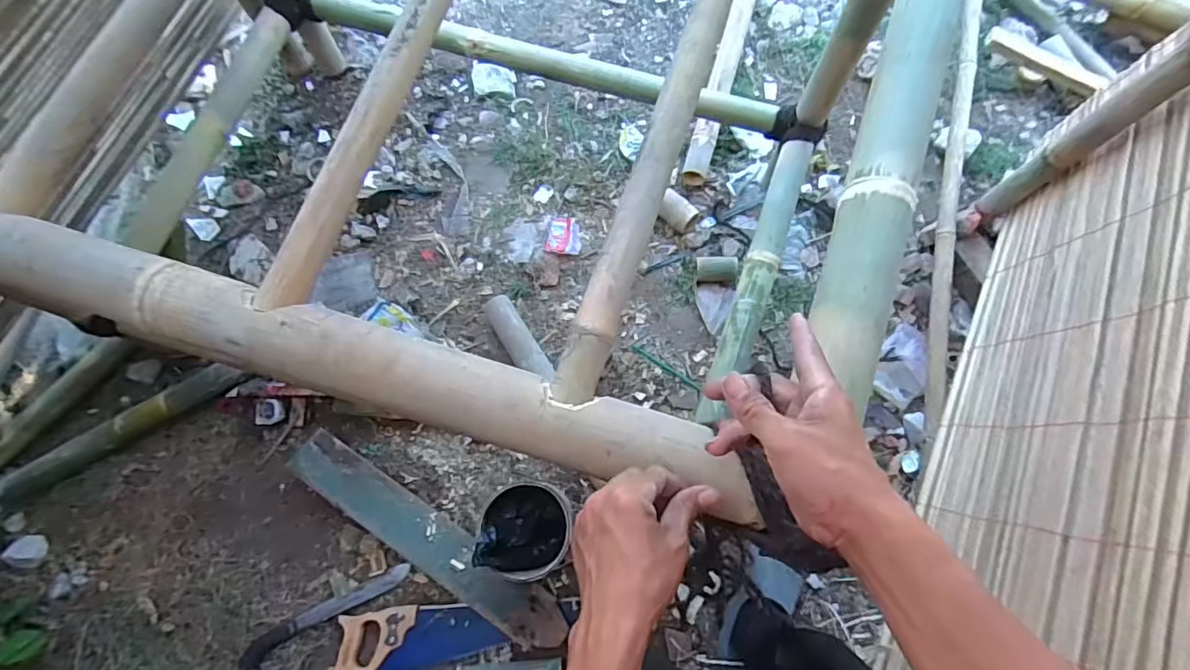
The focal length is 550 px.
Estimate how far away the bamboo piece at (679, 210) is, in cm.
143.7
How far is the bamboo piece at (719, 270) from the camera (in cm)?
140.8
